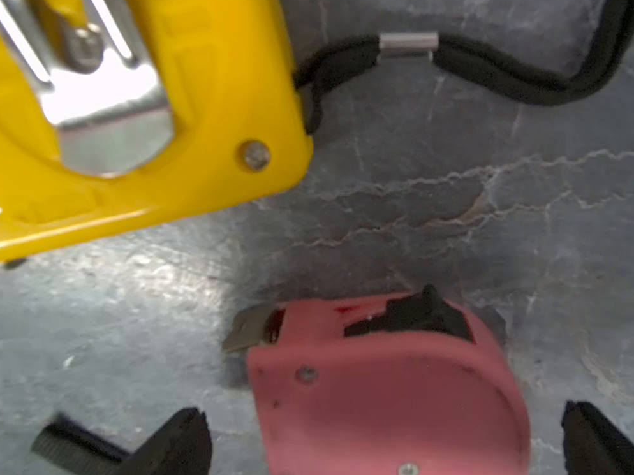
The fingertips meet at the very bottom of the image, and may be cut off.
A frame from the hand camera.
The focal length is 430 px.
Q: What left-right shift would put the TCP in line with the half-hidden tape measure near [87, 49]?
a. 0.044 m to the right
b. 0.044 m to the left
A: b.
